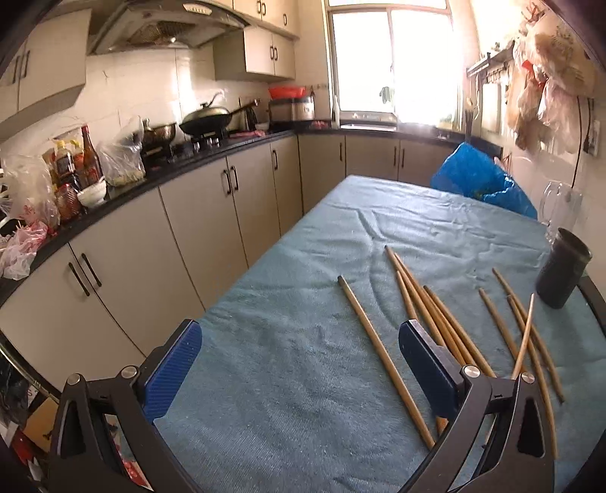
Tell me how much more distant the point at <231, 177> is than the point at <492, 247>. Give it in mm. about 741 mm
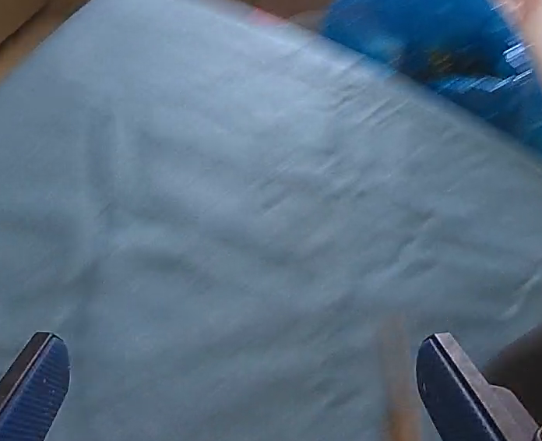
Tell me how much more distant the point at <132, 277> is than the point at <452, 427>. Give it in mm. about 195 mm
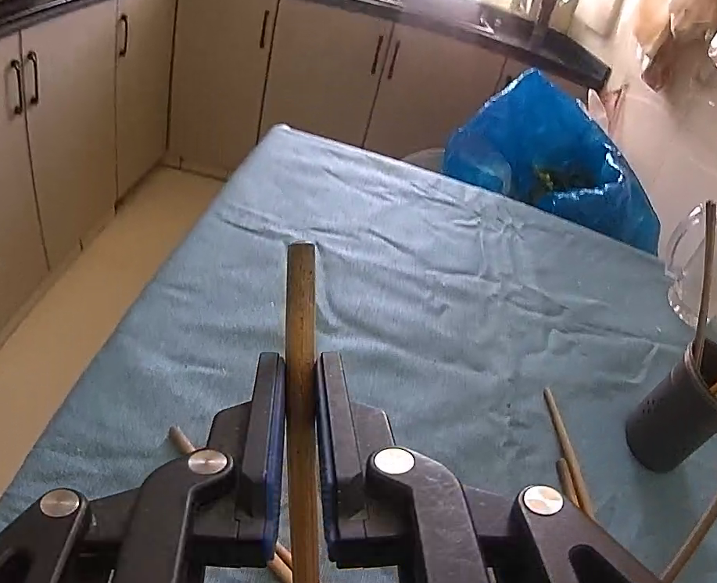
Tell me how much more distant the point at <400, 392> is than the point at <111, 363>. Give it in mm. about 61 mm
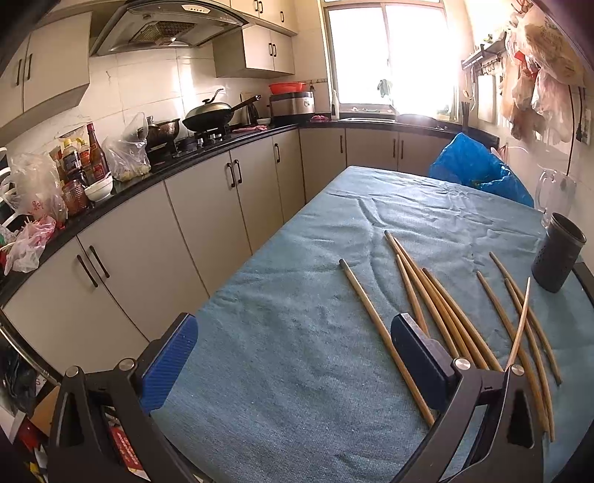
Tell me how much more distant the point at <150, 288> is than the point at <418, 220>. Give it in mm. about 401 mm
